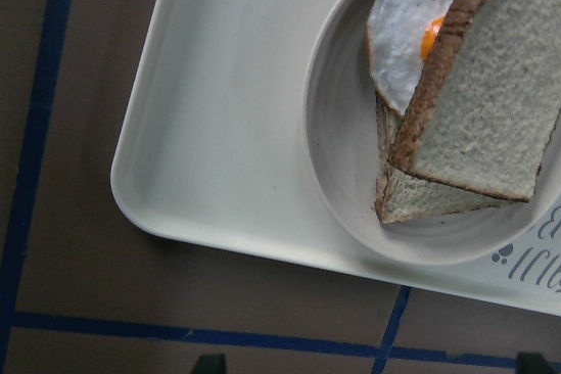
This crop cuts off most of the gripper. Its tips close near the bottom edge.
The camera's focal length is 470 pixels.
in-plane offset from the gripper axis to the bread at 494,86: Right 8 cm, up 11 cm.
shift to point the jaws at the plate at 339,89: Left 1 cm, up 11 cm.
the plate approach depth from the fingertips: 13 cm.
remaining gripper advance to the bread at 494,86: 11 cm.
